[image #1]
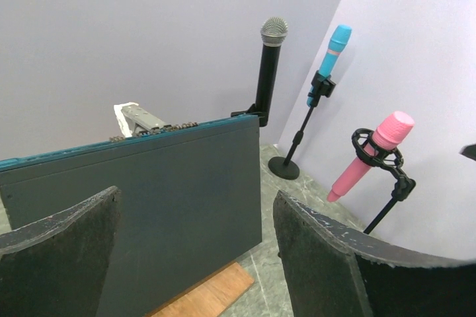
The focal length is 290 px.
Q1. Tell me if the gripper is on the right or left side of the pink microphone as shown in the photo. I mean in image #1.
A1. left

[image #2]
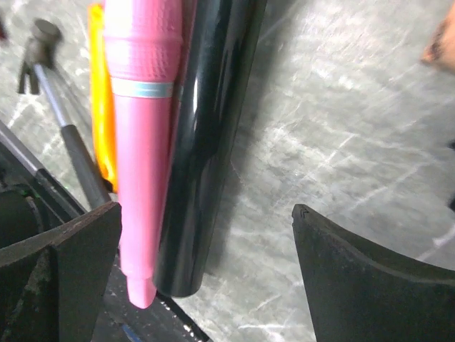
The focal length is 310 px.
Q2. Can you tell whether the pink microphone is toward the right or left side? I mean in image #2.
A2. left

